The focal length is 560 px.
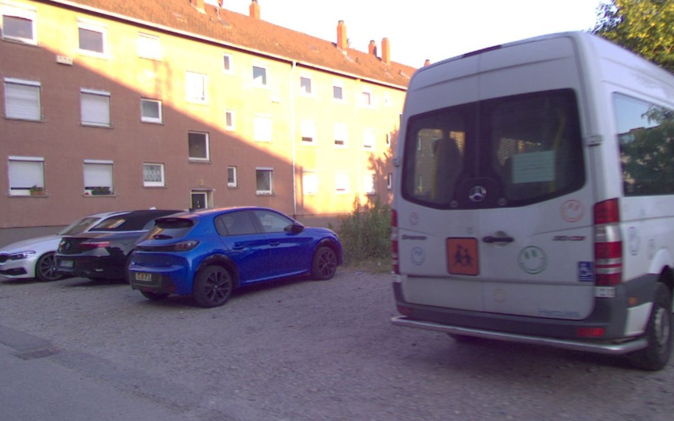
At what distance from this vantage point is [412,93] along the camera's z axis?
4.89 m

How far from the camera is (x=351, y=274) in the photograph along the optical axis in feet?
36.5

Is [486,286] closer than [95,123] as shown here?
Yes

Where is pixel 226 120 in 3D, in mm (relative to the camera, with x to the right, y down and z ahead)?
(-5547, -4408, 28329)

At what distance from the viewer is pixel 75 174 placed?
2216 centimetres

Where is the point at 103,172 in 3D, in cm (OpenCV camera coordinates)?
(-959, -150, 2313)

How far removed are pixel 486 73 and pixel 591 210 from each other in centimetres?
129

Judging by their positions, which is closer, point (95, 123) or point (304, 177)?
point (95, 123)

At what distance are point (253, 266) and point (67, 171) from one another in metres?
16.1

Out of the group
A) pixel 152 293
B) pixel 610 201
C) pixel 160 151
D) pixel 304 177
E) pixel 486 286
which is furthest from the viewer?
pixel 304 177

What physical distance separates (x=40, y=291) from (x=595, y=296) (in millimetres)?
10753

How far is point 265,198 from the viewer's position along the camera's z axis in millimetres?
29757

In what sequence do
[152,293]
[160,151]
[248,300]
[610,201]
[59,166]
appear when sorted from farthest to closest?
[160,151]
[59,166]
[248,300]
[152,293]
[610,201]

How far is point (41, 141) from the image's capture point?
69.6ft

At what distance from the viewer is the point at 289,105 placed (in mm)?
31304

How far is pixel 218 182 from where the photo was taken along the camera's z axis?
1082 inches

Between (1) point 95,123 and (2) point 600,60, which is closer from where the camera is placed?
(2) point 600,60

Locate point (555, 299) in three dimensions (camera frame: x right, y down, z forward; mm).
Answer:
(1541, 607, 3987)

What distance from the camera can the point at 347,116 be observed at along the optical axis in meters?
35.2

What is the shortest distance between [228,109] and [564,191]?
25.6 m

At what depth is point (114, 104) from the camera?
77.0ft

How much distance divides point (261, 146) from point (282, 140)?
5.39 feet

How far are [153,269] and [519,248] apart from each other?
594cm
